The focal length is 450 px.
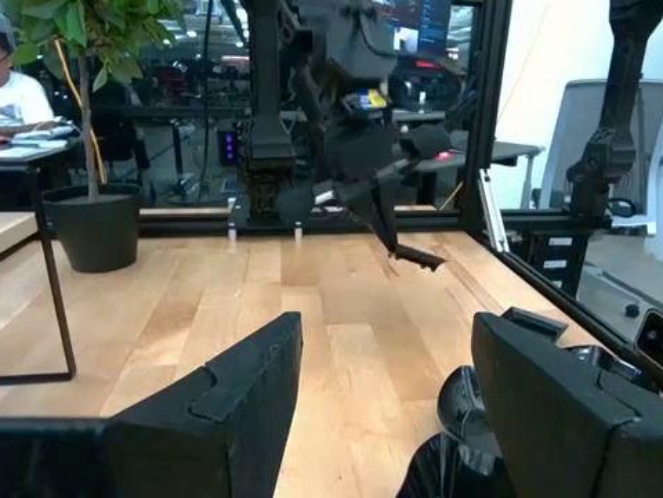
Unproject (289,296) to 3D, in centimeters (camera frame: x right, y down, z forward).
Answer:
(-5.1, 5.8, 54.7)

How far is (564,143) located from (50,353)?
193.8cm

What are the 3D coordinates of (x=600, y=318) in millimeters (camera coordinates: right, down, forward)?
(311, 81, 502)

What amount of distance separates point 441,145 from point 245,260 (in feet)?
1.121

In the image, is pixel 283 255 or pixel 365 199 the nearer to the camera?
pixel 365 199

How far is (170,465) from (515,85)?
3.027 m

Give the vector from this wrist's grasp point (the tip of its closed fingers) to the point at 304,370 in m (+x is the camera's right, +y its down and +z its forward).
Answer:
(-0.039, 0.090, 0.299)

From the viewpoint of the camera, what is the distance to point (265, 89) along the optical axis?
0.666 m

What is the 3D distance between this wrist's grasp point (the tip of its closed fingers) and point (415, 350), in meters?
0.347

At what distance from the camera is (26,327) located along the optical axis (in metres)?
0.471

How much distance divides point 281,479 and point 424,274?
0.385m

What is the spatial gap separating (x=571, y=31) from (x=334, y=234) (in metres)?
2.529

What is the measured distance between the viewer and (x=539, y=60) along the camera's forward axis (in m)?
2.595

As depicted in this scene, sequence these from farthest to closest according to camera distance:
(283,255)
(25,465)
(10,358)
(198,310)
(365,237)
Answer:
(365,237), (283,255), (198,310), (10,358), (25,465)

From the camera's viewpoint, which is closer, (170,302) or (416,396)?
(416,396)

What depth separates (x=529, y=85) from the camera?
104.14 inches

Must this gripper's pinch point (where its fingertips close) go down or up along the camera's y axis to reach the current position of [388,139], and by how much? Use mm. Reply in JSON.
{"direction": "up", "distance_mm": 123}

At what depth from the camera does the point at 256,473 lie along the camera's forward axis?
7.1 cm

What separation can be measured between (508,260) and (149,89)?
2958 millimetres

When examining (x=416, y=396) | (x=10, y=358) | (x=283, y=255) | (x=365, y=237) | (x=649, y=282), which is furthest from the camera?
(x=649, y=282)

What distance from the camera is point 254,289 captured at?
0.567 metres

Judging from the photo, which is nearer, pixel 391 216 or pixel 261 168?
pixel 391 216

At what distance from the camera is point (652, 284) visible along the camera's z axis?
228.0 centimetres

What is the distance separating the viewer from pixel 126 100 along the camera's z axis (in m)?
3.010

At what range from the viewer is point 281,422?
0.280 feet

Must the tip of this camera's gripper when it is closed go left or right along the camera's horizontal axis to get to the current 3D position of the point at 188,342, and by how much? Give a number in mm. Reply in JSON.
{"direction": "left", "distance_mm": 156}

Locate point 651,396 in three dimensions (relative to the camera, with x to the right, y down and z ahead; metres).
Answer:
(0.048, 0.022, 0.064)
